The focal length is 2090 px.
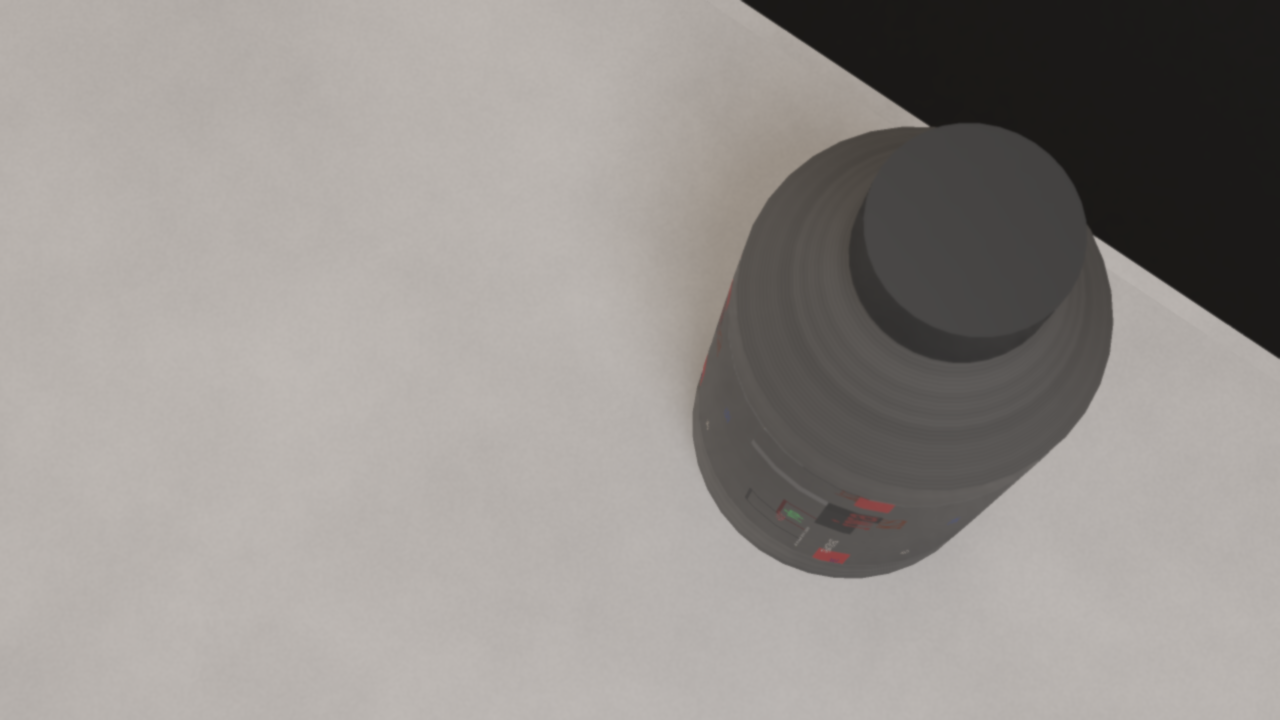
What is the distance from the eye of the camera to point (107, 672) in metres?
0.368

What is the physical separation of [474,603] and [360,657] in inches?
0.88

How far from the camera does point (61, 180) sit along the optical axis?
0.392m

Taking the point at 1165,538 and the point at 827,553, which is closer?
the point at 827,553

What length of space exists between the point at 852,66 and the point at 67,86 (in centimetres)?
113.2

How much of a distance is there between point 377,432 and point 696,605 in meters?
0.066

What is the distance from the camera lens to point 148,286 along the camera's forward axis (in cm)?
38.7

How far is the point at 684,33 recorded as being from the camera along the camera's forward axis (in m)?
0.407

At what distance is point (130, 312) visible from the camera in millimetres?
386

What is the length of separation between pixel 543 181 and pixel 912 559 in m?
0.100

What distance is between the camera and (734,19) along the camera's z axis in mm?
408

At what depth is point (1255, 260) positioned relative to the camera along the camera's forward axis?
1.289 meters

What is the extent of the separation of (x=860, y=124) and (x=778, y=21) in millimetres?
1133

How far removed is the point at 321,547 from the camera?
14.82 inches

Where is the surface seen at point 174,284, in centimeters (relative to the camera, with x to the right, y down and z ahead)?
(-8.6, -1.4, 38.8)

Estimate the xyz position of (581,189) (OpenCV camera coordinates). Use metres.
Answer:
(-0.011, -0.032, 0.397)

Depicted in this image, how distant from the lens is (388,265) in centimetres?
39.1

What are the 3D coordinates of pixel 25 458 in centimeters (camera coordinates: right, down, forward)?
(-11.1, 1.8, 37.7)

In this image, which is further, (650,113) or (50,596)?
(650,113)

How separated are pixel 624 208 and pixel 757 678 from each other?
92 millimetres
